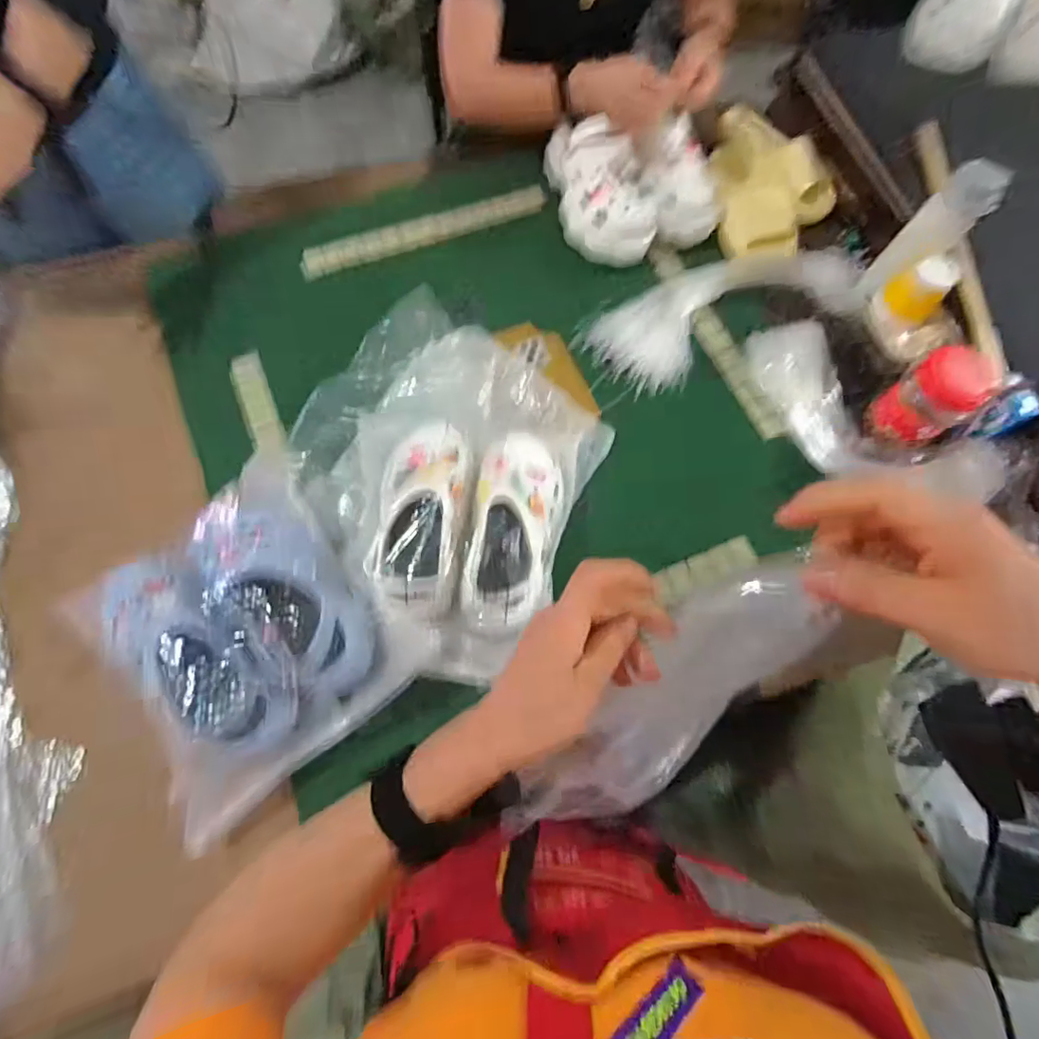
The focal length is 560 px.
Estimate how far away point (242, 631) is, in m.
0.57
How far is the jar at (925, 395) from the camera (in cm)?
77.6
